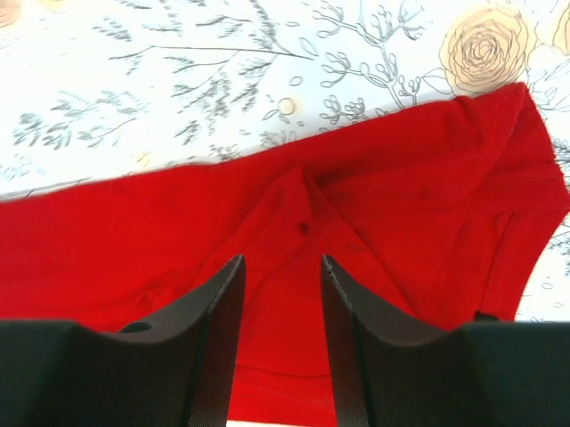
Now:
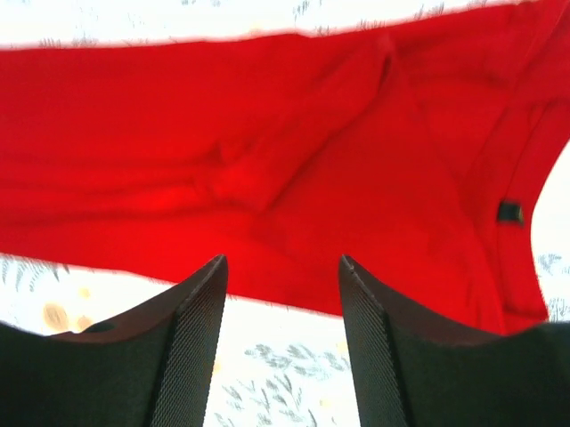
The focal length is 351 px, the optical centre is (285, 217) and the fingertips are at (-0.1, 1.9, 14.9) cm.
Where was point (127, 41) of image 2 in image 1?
[14, 194]
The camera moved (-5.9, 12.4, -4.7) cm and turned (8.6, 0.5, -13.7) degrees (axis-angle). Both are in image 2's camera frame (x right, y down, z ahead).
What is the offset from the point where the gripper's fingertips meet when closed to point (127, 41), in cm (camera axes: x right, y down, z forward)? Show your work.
In image 1: (14, 194)
Lens distortion: small
With the camera's turn undone = (14, 194) rotated by (-8.6, -0.5, 13.7) degrees = (19, 183)
Shift in y = 183 - 41 = 142 px
Pixels from centre = 183 - 217 = -34 px
Depth = (focal length × move down - pixels from centre × move ahead) / shift = (351 × 12.4 - (-34) × (-4.7)) / 142 = (4352.4 - 159.8) / 142 = 4192.6 / 142 = 29.5 cm
Right of the camera ≈ -13.4 cm
Down from the camera ≈ -15.0 cm
Offset = (right, down, depth) - fingertips = (-13.4, -15.0, 29.5) - (-0.1, 1.9, 14.9) = (-13.3, -16.9, 14.6) cm
Is that point where the fingertips would close? no
